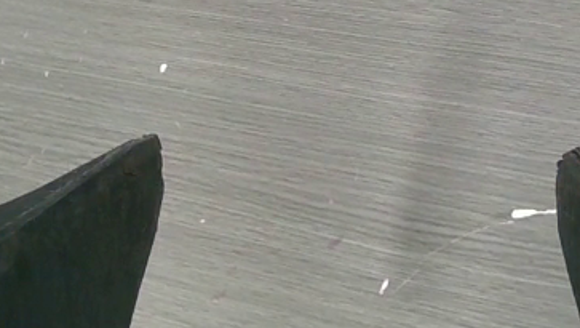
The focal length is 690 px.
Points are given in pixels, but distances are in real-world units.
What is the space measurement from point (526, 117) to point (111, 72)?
0.837 ft

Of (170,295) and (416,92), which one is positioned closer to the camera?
(416,92)

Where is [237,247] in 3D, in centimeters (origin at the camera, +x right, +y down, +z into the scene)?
(-2.8, 4.6, 40.8)

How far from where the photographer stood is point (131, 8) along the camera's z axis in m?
0.445

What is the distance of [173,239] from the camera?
42.0 cm

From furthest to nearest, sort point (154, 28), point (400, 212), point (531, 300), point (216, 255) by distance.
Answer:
point (154, 28), point (216, 255), point (400, 212), point (531, 300)

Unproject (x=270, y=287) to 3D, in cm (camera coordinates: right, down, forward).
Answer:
(-0.9, 6.7, 40.0)

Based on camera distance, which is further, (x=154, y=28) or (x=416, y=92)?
(x=154, y=28)

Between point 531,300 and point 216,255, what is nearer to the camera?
point 531,300

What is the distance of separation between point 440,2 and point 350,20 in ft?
0.176

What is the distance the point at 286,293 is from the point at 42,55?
22.2cm

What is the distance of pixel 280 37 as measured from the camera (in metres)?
0.414

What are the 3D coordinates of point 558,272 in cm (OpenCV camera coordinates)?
(14.0, 5.7, 35.5)

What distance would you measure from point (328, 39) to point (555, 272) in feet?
0.594

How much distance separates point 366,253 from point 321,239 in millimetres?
27

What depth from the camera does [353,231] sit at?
0.389 metres

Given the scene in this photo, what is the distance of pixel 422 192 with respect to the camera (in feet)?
1.246

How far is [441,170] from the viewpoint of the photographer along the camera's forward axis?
0.378 m

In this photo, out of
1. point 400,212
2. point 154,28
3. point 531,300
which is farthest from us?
point 154,28

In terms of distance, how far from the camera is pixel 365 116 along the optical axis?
393mm

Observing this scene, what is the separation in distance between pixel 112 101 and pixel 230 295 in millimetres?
141

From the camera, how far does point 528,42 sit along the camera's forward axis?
370 mm

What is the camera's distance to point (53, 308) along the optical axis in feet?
0.352
